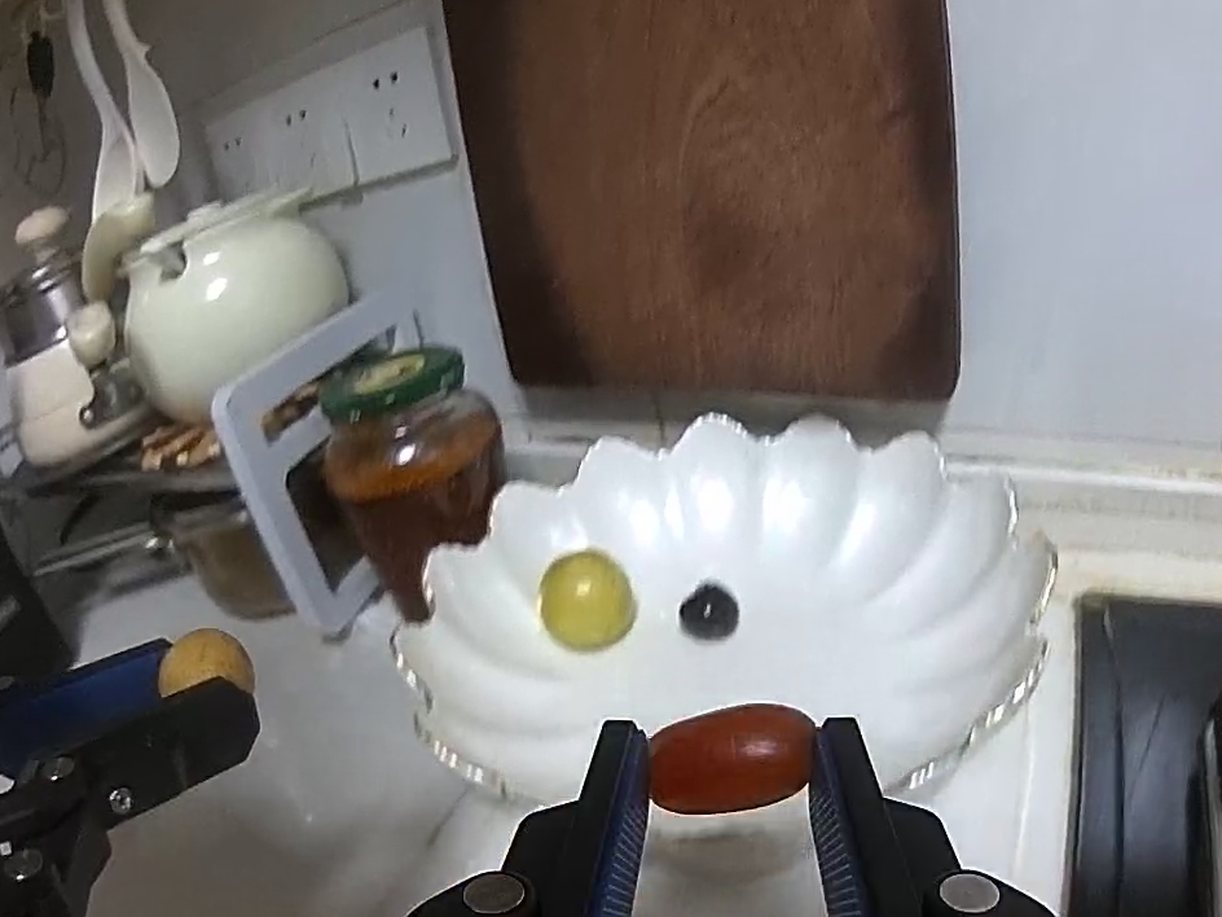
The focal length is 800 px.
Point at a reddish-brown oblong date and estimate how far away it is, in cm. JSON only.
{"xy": [741, 755], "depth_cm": 11.8}
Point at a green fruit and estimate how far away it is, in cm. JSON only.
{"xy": [589, 609], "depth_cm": 38.2}
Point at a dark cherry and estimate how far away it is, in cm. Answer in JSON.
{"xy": [712, 609], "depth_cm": 38.4}
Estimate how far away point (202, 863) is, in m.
0.303
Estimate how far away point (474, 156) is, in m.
0.407
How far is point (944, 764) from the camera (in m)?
0.231
